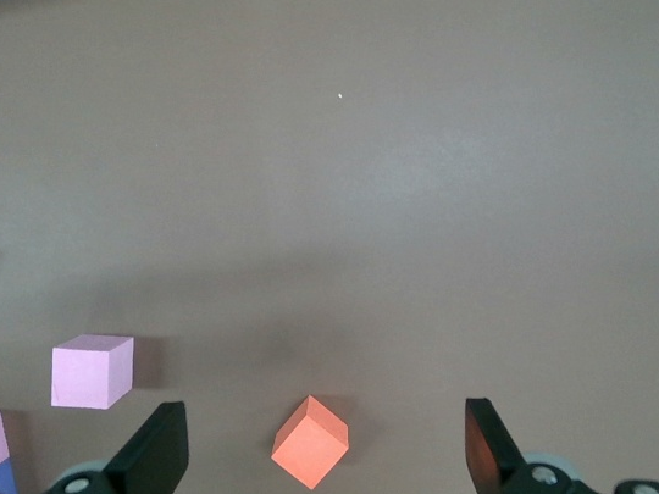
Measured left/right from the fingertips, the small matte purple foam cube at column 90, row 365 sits 26.9 cm left.
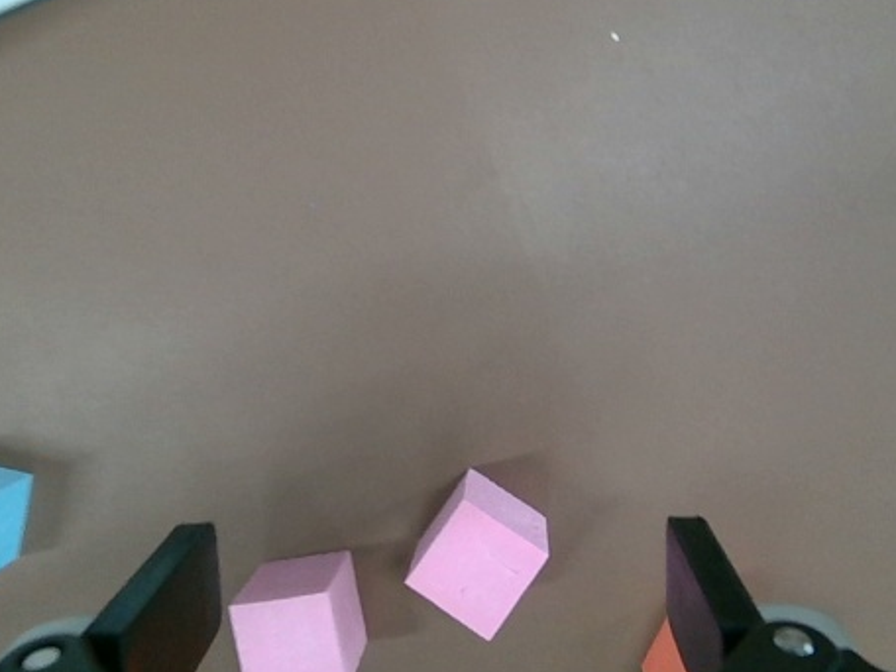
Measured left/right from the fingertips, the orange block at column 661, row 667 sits 11.7 cm right.
